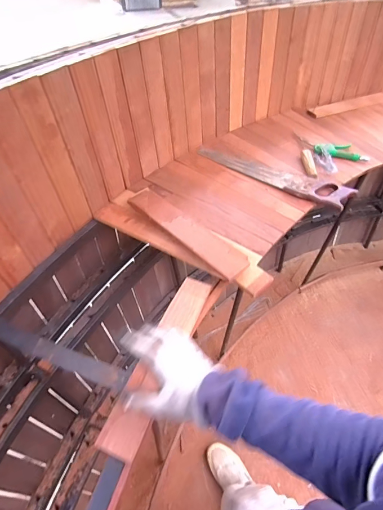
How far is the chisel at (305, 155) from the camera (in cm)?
99.6
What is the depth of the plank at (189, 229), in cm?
72.9
